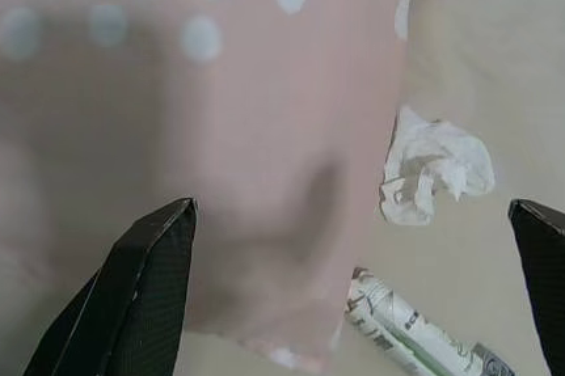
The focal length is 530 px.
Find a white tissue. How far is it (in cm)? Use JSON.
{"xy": [434, 157], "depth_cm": 29.0}
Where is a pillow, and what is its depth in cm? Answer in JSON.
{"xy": [140, 24], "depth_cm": 14.8}
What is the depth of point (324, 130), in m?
0.201
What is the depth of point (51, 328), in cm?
7.2
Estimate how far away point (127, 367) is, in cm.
7.3
